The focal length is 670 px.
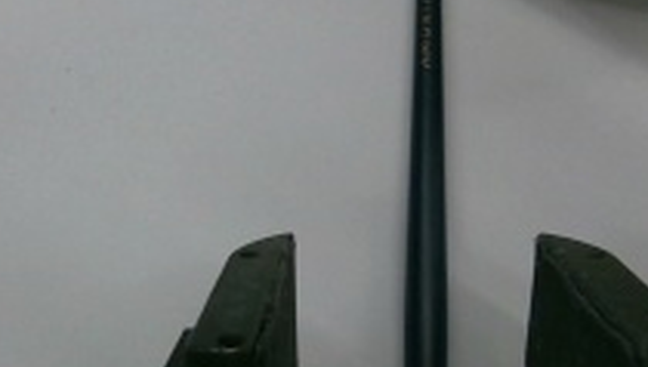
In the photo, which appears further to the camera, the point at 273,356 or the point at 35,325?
the point at 35,325

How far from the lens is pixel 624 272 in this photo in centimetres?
8.4

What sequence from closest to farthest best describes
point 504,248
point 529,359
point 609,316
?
1. point 609,316
2. point 529,359
3. point 504,248

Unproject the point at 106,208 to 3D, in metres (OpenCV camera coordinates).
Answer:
(-0.044, 0.005, 0.137)

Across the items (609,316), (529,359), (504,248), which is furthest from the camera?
(504,248)

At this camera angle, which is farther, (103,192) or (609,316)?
(103,192)

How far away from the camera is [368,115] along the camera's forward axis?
142 mm

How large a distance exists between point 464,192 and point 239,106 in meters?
0.05

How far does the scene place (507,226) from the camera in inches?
5.18

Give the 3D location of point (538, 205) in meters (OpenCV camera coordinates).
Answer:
(0.043, 0.004, 0.133)

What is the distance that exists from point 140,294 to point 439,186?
6.2 centimetres

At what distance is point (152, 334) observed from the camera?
0.418 feet

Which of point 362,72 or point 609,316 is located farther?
point 362,72

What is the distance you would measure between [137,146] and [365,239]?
5.1cm

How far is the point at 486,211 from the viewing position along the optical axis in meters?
0.13

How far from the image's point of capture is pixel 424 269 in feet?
0.42

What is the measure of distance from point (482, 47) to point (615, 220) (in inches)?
1.81

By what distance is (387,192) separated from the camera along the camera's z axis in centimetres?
13.5

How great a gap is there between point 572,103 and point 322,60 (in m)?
0.05

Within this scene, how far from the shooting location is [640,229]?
0.13 meters

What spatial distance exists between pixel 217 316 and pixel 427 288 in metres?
0.06

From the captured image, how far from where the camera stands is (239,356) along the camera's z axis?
6.8 cm

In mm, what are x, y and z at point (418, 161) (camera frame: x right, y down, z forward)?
(19, -4, 136)
